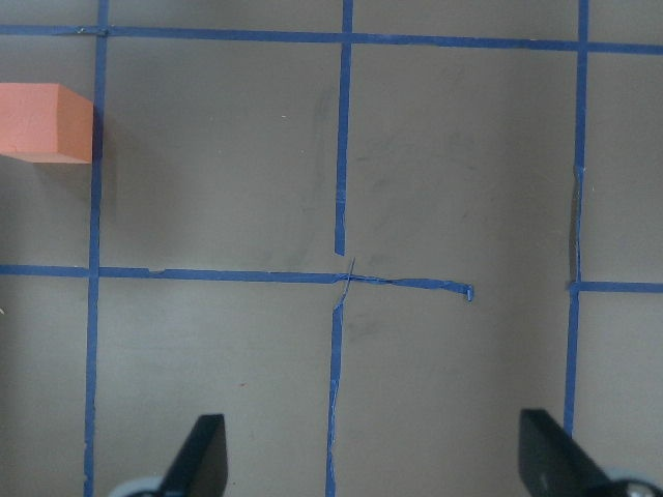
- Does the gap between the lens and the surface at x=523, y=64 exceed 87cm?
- no
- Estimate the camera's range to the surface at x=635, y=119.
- 48.1cm
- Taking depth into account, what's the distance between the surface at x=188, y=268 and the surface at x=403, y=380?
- 24.4cm
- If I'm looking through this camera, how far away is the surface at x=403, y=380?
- 48.5cm
